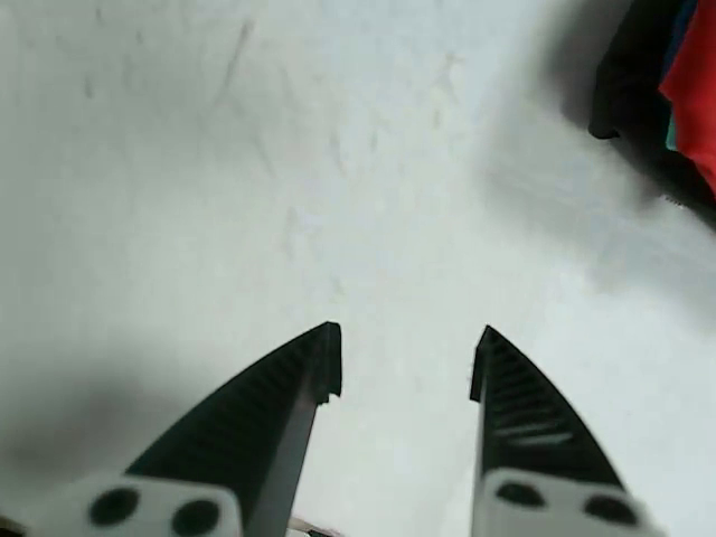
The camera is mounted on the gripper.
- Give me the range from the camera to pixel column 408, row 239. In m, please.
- 0.248 meters
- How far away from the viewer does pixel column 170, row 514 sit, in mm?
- 71 millimeters
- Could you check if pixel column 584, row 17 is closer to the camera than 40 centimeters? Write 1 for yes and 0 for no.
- 1
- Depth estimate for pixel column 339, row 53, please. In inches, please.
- 9.4 inches
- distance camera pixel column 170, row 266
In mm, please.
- 239 millimeters
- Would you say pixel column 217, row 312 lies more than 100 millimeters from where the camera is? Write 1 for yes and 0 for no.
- 1
